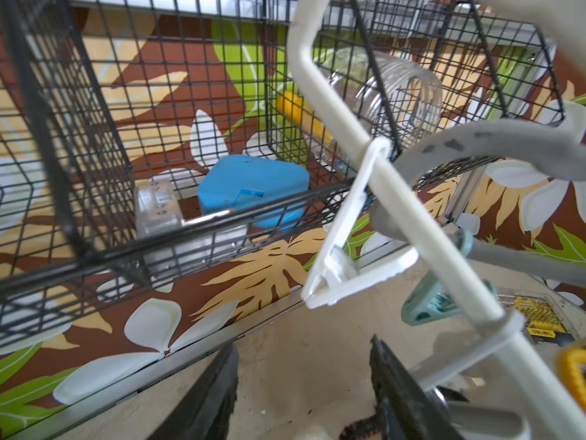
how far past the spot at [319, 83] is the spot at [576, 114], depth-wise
0.327 m
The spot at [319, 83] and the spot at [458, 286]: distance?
0.089 m
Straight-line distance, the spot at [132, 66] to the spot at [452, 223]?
0.721 m
